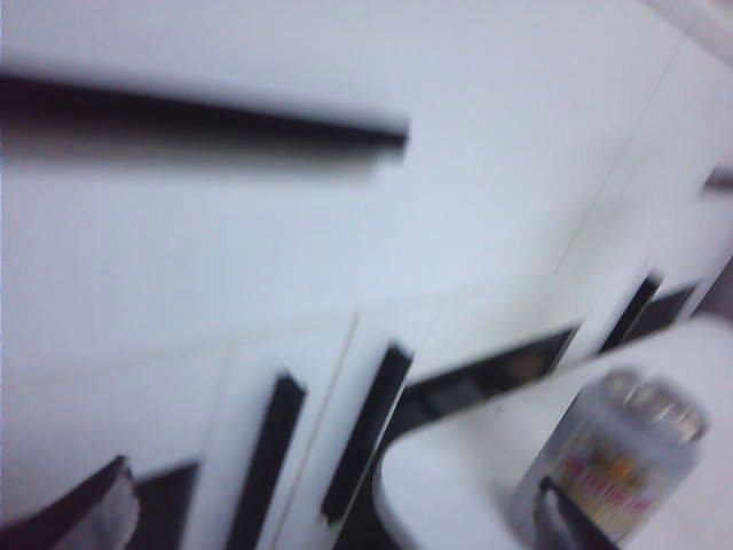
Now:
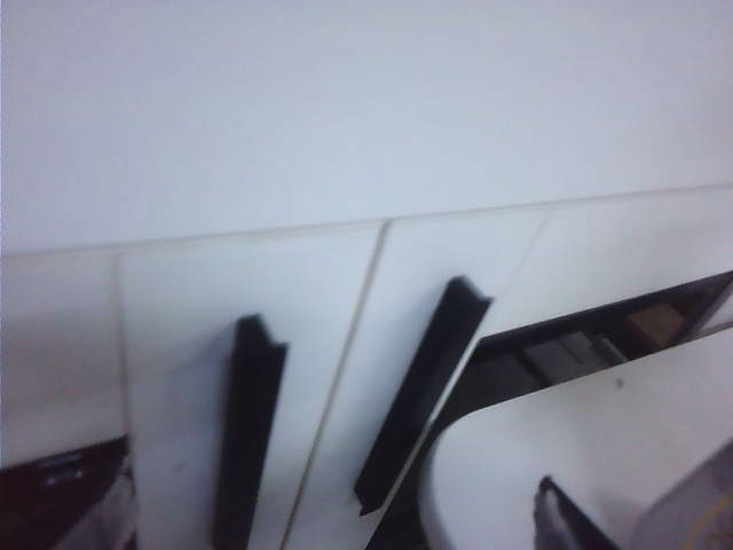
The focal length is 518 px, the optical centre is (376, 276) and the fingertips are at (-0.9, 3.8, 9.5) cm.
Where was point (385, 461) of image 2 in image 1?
[346, 480]
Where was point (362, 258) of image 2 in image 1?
[343, 333]
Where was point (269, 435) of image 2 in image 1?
[283, 457]
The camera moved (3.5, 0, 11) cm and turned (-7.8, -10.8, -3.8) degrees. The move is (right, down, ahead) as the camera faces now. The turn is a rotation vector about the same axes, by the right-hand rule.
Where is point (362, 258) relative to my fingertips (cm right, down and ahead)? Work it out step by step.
In image 1: (343, 333)
Lens distortion: small
Without the rotation = (343, 333) rotated by (7.8, 10.8, 3.8) degrees = (440, 263)
Disparity in x = 440 - 362 = 78 px
Pixels from centre = 440 - 376 = 64 px
Depth = (focal length * move right - pixels from centre * move ahead) / disparity = (518 * 3.5 - 64 * 11) / 78 = (1813 - 704) / 78 = 1109 / 78 = 14.2 cm
Right of the camera = (x - centre x) * depth / focal length = (362 - 376) * 14.2 / 518 = -0.4 cm
Down from the camera = (y - centre y) * depth / focal length = (258 - 276) * 14.2 / 518 = -0.5 cm
Offset = (right, down, depth) - fingertips = (-0.4, -0.5, 14.2) - (-0.9, 3.8, 9.5) = (0.5, -4.3, 4.7) cm
If I closed now, would that point be between the fingertips? no
